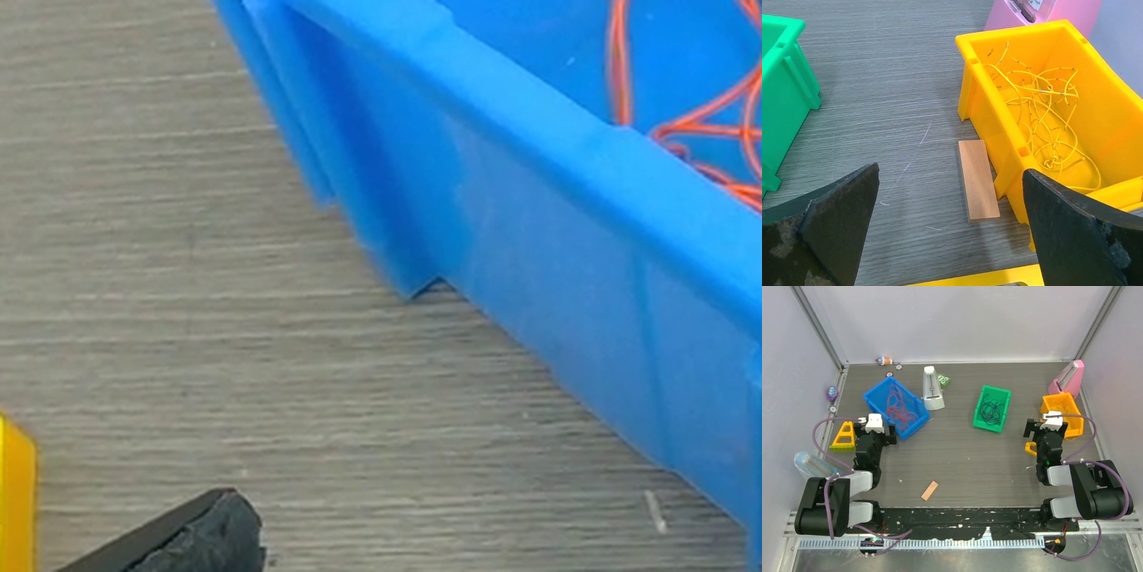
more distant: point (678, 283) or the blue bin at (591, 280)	The blue bin at (591, 280).
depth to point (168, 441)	28.1 cm.
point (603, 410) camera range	24.2 cm.
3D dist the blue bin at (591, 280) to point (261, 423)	11.5 cm.
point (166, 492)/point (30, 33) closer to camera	Point (166, 492).
